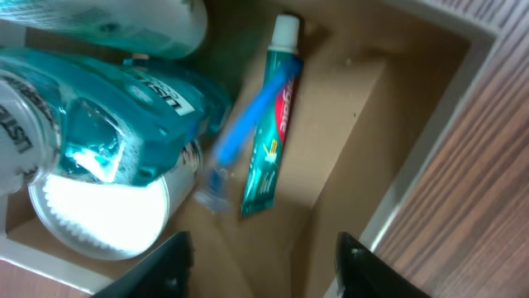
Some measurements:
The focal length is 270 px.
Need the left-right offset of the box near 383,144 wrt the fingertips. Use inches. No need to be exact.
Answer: right 3
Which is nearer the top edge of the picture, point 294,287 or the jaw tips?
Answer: the jaw tips
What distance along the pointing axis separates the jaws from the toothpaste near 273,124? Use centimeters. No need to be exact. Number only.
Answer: 11
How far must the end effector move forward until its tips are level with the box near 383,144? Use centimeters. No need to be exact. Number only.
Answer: 6
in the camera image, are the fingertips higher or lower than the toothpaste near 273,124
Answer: lower
